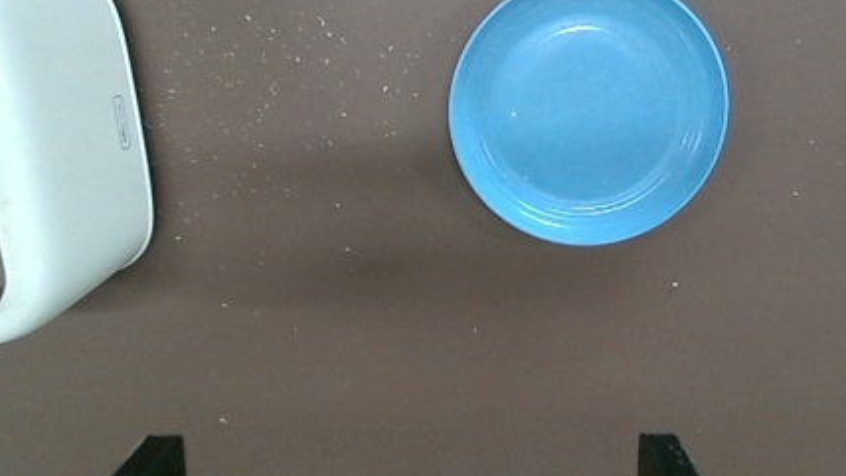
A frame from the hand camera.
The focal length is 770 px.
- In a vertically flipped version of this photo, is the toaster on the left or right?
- left
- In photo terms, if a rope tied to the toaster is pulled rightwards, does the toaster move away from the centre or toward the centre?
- toward the centre
